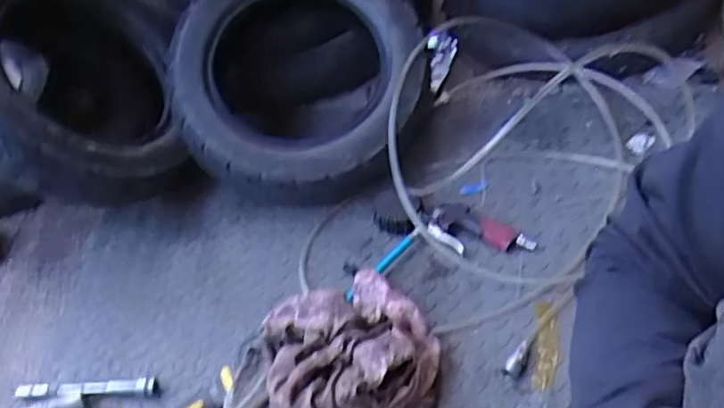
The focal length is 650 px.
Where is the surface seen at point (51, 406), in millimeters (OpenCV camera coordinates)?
(-397, 259, 795)

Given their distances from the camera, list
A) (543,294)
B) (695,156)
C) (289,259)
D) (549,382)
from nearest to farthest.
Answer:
(695,156) → (549,382) → (543,294) → (289,259)

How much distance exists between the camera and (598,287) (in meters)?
0.380

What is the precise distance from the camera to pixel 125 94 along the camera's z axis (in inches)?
48.48

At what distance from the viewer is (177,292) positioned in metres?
0.935

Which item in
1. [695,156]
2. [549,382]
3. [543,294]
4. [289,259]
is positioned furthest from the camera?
[289,259]

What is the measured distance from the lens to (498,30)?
102.0 centimetres

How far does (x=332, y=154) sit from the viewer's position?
91.1 centimetres

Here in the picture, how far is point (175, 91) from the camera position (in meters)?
0.958

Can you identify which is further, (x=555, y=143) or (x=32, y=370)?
(x=555, y=143)

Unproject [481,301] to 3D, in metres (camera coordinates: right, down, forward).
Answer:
(0.154, 0.127, 0.830)

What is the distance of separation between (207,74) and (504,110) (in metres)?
0.477

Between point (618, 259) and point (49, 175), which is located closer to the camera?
point (618, 259)

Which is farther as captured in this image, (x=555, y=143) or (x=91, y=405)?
(x=555, y=143)

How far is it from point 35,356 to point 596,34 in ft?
3.044

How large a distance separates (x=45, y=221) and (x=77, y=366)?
0.298 metres

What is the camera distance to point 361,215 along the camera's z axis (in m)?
0.972

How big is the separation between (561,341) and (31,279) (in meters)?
0.777

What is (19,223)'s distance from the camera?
1.093 metres

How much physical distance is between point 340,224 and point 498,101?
33.9 cm

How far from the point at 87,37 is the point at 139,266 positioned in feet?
1.307

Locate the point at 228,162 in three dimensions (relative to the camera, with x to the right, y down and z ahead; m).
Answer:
(-0.192, -0.056, 0.937)

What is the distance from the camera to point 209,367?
838 millimetres
